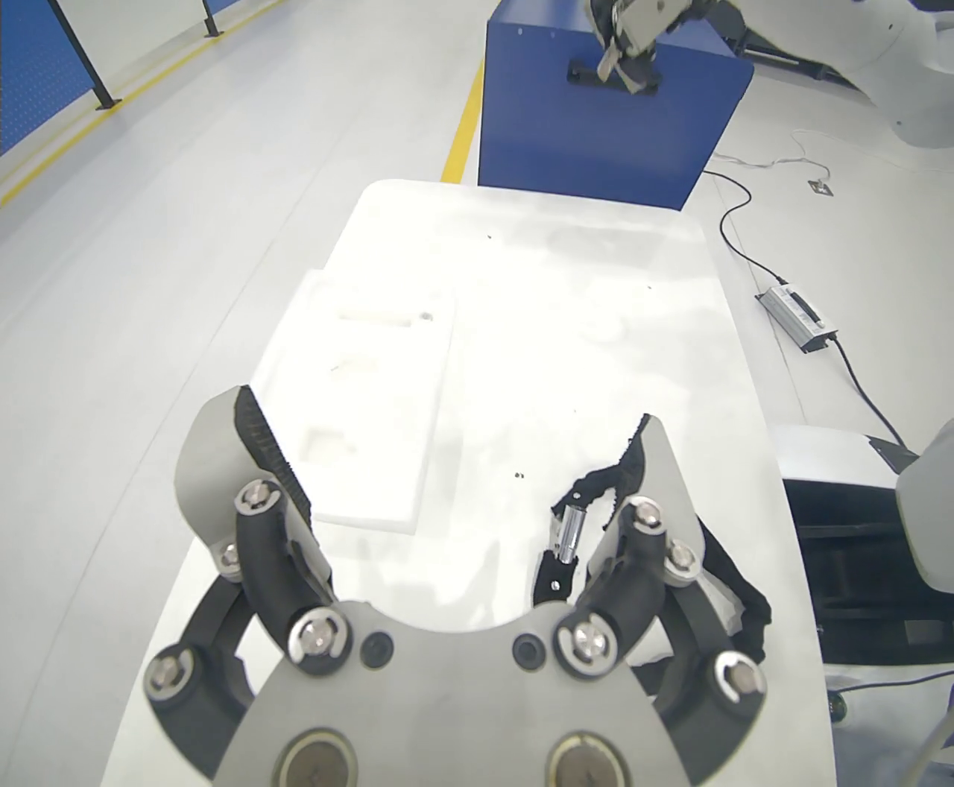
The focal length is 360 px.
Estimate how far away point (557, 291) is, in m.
0.510
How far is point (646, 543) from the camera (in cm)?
7.9
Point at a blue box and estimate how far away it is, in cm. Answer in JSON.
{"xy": [596, 127], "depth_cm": 57.8}
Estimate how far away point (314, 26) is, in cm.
293.4
